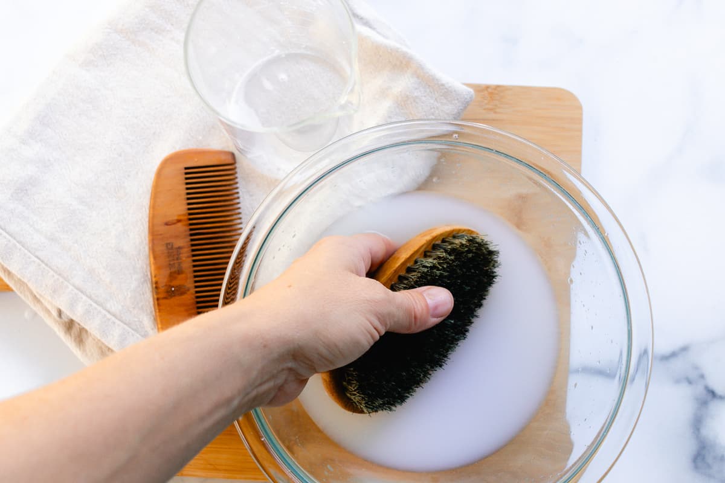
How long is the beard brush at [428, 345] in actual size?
~11.0 cm
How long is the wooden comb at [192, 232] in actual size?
~10.0 cm
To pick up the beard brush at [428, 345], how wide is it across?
~5.4 cm
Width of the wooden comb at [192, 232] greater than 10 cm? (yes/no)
No
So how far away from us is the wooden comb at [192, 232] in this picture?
~44.8 cm
